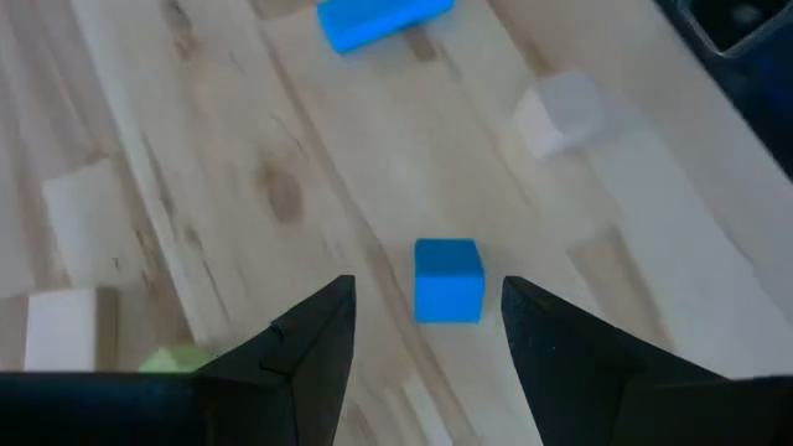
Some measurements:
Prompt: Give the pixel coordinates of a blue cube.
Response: (447,279)

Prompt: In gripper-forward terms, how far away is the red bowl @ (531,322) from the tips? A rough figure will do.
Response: I can't find the red bowl in this picture.

